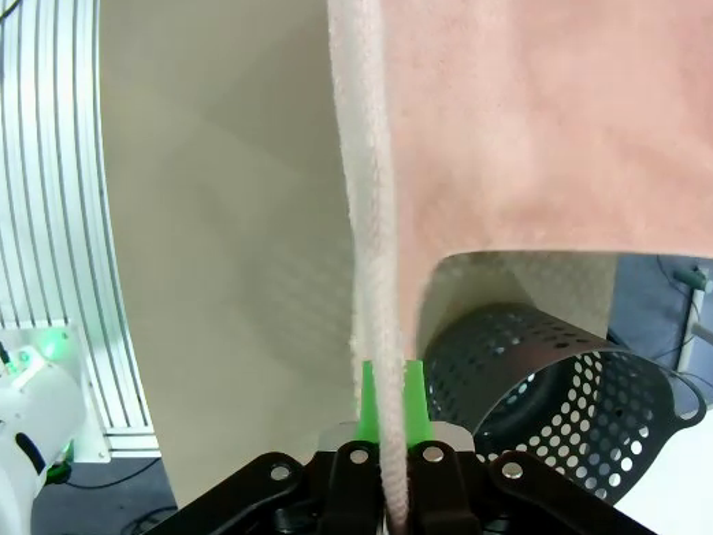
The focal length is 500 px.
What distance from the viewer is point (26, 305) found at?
2.010 feet

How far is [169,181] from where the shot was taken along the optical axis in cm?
47.4

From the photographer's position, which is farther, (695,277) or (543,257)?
(695,277)

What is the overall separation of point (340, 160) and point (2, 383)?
0.558m

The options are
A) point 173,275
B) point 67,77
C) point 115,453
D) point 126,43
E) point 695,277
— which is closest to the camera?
point 126,43

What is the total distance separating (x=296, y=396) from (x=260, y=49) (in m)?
0.382

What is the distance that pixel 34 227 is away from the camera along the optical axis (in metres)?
0.588

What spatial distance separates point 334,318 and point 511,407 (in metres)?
0.271

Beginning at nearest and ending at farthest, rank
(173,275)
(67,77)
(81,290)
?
(173,275), (67,77), (81,290)

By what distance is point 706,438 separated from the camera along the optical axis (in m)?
0.736

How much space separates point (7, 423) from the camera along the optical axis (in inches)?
19.23

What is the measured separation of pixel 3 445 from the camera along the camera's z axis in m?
0.454

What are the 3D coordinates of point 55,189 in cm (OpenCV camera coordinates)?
(-40.9, -10.5, 58.0)

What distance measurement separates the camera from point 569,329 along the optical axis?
1.436 feet

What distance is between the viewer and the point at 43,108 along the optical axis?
547 millimetres

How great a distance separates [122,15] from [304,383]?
45.0 cm

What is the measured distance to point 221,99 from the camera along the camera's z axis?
0.459 m

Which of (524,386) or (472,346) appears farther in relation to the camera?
(524,386)

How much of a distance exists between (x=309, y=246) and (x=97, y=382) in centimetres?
41.7

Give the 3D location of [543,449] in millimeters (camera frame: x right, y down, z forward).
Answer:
(239, 234, 574)

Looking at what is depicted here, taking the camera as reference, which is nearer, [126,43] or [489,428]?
[126,43]

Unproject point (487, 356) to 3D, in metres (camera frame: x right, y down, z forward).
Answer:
(0.122, 0.083, 0.444)

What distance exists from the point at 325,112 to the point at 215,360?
29.4 cm
